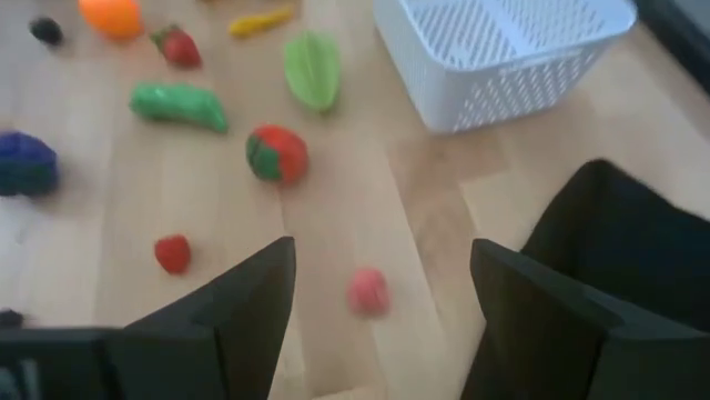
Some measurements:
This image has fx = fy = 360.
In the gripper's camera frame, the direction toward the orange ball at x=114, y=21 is up.
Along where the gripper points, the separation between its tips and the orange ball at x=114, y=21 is 30.1 cm.
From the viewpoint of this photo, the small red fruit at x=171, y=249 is 25.5 cm away.
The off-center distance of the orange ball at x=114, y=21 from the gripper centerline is 25.0 cm left.
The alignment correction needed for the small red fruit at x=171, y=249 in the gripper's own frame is 14.0 cm left and 6.8 cm down.
